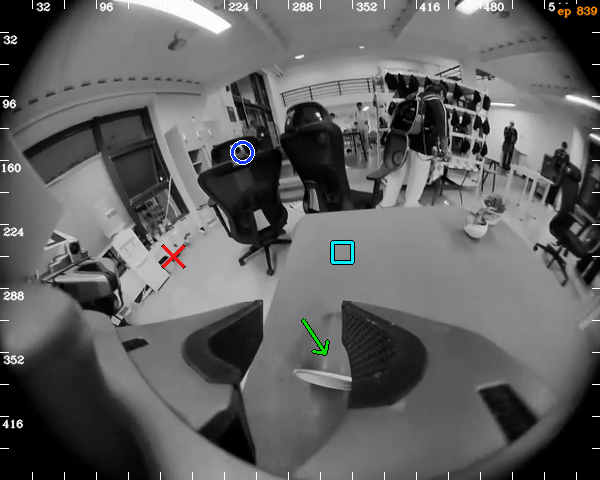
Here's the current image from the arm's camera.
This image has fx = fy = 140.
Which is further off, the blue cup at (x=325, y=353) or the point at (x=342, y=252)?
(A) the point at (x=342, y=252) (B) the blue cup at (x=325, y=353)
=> (A)
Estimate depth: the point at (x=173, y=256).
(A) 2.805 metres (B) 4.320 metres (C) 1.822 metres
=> (C)
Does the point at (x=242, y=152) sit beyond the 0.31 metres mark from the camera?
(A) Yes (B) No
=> (A)
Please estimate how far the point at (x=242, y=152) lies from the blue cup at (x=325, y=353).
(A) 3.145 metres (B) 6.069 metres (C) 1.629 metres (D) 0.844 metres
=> (D)
